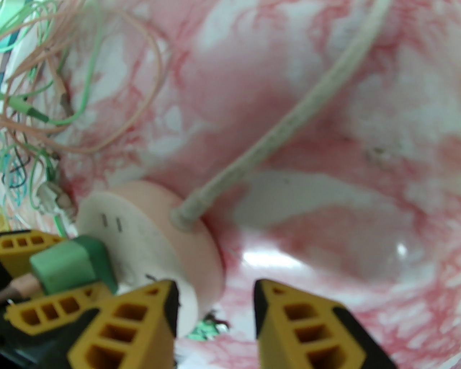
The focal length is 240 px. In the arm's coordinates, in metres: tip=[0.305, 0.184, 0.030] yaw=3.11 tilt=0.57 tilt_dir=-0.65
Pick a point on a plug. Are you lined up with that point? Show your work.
Plug: at (68, 267)
Spot straight below the gripper: (248, 262)
Gap right in the picture ≈ -0.075 m
Gap up in the picture ≈ 0.001 m
Picture right, in the arm's axes = (cos(yaw), sin(yaw)) = (cos(3.11), sin(3.11)) = (-1.000, 0.032)
Picture up, in the arm's axes = (-sin(yaw), cos(yaw)) = (-0.032, -1.000)
Move = gap right · picture right + gap up · picture up = -0.075 · (-1.000, 0.032) + 0.001 · (-0.032, -1.000) = (0.075, -0.003) m
New position = tip + move = (0.305, 0.184) + (0.075, -0.003) = (0.380, 0.181) m
Distance to move = √(0.075² + (-0.003)²) = 0.075 m
Lined up (within 0.02 m)? 0.075 ≥ 0.02, so no
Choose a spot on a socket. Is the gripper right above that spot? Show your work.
Socket: at (151, 231)
Spot straight below the gripper: (248, 262)
Gap right in the picture ≈ -0.036 m
Gap up in the picture ≈ 0.022 m
Picture right, in the arm's axes = (cos(yaw), sin(yaw)) = (cos(3.11), sin(3.11)) = (-1.000, 0.032)
Picture up, in the arm's axes = (-sin(yaw), cos(yaw)) = (-0.032, -1.000)
Move = gap right · picture right + gap up · picture up = -0.036 · (-1.000, 0.032) + 0.022 · (-0.032, -1.000) = (0.035, -0.023) m
New position = tip + move = (0.305, 0.184) + (0.035, -0.023) = (0.340, 0.161) m
Distance to move = √(0.035² + (-0.023)²) = 0.042 m
Lined up (within 0.02 m)? 0.042 ≥ 0.02, so no
